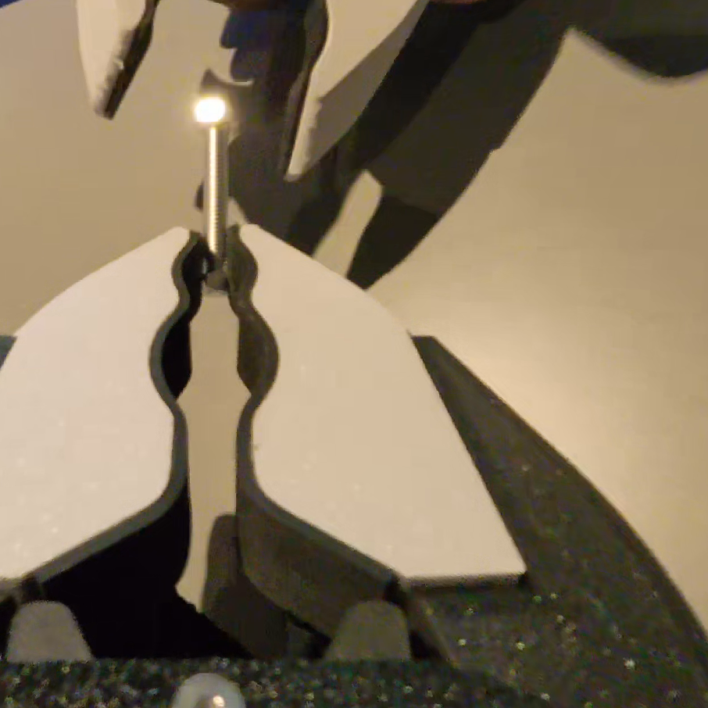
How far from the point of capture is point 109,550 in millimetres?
64

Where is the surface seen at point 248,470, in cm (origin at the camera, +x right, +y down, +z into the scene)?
(-1.4, 1.3, 7.6)

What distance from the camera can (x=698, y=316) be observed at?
0.514 ft

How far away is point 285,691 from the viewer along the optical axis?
5.5 centimetres

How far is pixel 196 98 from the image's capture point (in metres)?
0.241

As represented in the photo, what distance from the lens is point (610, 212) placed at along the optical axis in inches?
6.76

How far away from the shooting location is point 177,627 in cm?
15.8

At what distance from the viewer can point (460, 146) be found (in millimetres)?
193

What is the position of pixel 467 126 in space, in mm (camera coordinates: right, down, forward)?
(32, -70, 196)

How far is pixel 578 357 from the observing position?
0.160m

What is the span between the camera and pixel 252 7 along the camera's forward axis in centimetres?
21.2
